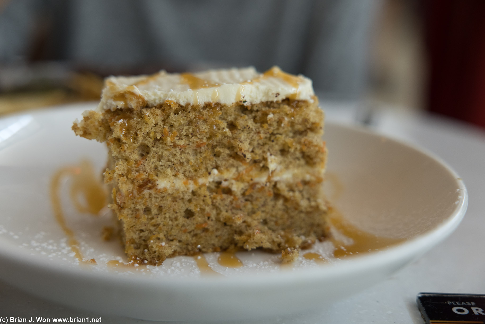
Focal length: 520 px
### Longest visible extent of the slice of carrot cake near 212,161 (cm)? Tell me briefly.
Physically, the slice of carrot cake near 212,161 is about 8.9cm in length.

### What is the length of the white frosting layer near 204,88 at its widest or tallest, whichever is longer (cm)? Tell me briefly.
End to end, the white frosting layer near 204,88 spans about 7.2cm.

### How far away from the viewer does the slice of carrot cake near 212,161 sit (cm)? Tell me briefly.
The slice of carrot cake near 212,161 has a depth from the camera of 18.1cm.

